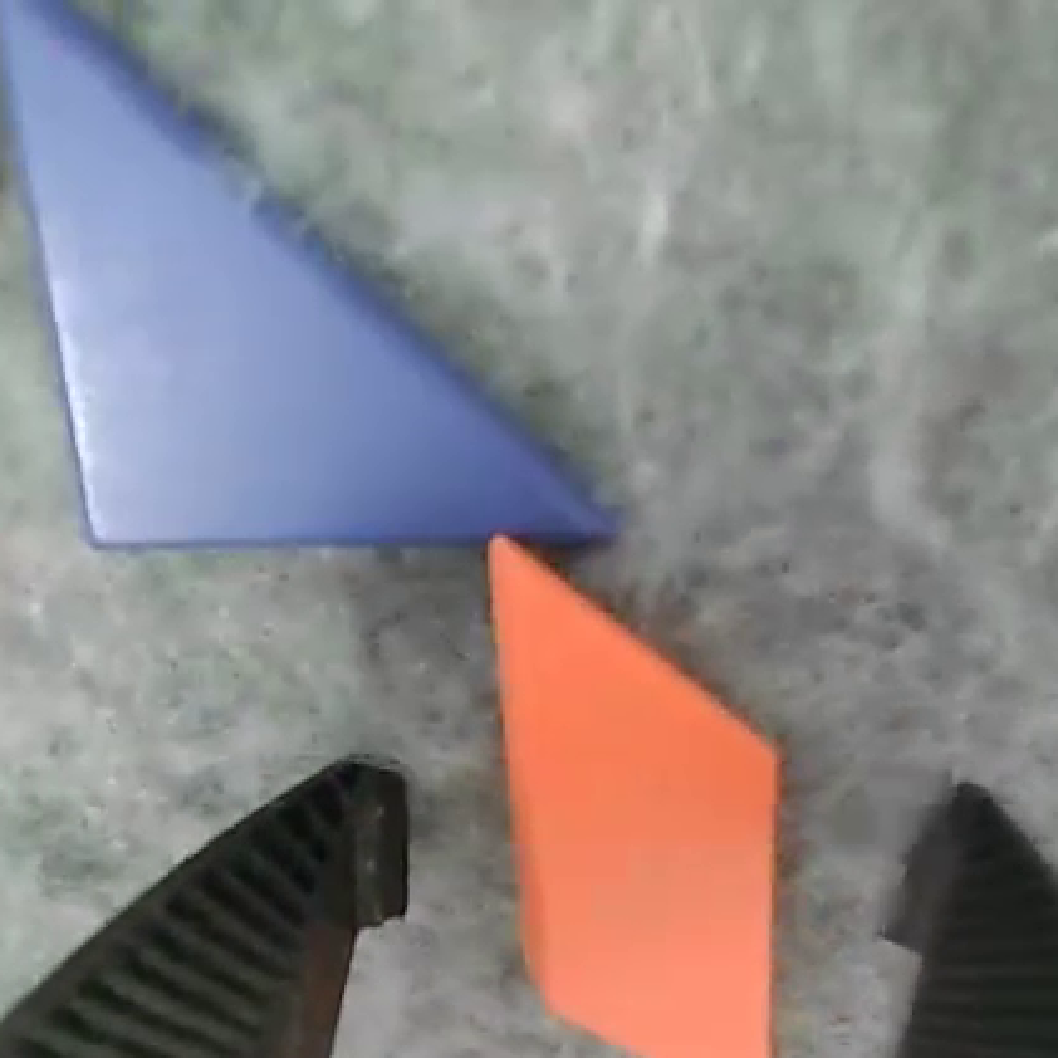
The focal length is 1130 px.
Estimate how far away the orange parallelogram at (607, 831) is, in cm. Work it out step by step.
Real size ≈ 2.6 cm
Edges: (515, 840), (777, 817)
Size in the image = sqrt((777 - 515)^2 + (840 - 817)^2) = 263 px
Distance from the camera = focal length * real size / size in the image = 1130 * 2.6 / 263 = 11.2 cm
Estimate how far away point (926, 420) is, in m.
0.106
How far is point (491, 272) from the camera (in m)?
0.101
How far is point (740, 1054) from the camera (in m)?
0.123
